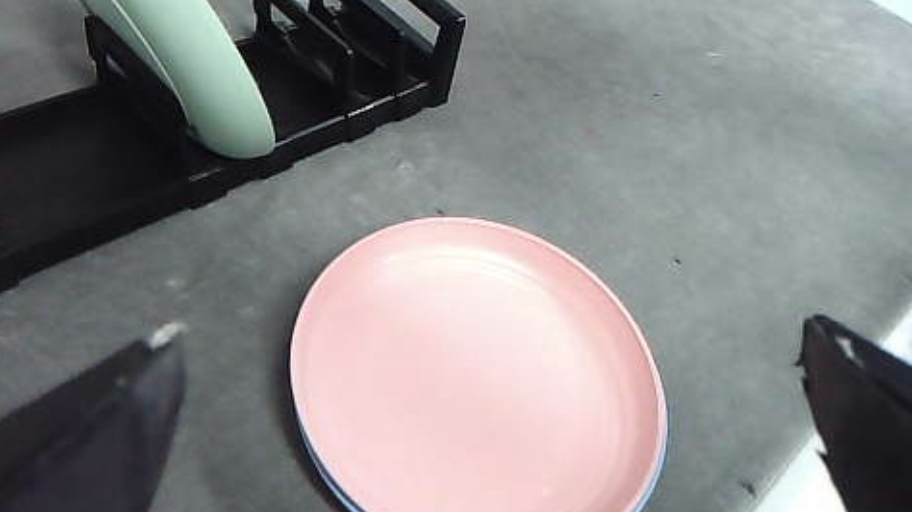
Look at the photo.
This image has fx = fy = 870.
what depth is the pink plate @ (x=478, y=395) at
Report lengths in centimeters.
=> 48.0 centimetres
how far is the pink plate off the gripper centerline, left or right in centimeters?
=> left 1.1 centimetres
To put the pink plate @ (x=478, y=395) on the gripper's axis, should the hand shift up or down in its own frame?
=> down
